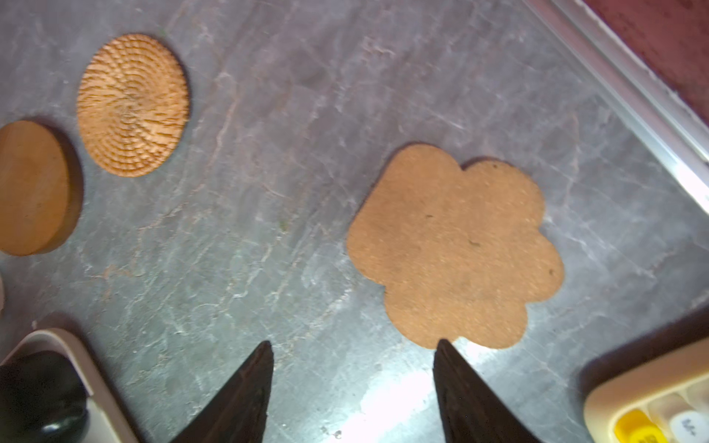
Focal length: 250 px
<question>Guess how far the point at (225, 93) is from the lens. Give it in inches.</question>
<answer>Somewhere near 7.5 inches.</answer>
<question>Please identify which of the point at (100, 274) and the tan scalloped coaster located at (456, 249) is nearest the camera.</question>
<answer>Pretty sure it's the tan scalloped coaster located at (456, 249).</answer>
<question>Estimate depth: the point at (472, 55). Give it in inches.</question>
<answer>Roughly 6.3 inches from the viewpoint.</answer>
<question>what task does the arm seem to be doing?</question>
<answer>It looks like it's moving in to pick up a flat piece from the surface.</answer>
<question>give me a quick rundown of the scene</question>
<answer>Two dark gripper fingers reach over a grey, marble-look surface with a flat brown scalloped piece in front of them. Two more round brown pieces sit at the upper left, one of them woven-looking. Light-rimmed containers are cut off at the bottom corners, and a reddish area with a metallic edge is at the top right.</answer>
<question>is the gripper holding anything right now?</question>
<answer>No, there's nothing between the fingers.</answer>
<question>Find the distance between the point at (518, 126) and the camera. Give it in inches.</question>
<answer>I'd estimate 6.1 inches.</answer>
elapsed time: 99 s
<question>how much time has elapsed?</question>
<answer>99 s</answer>
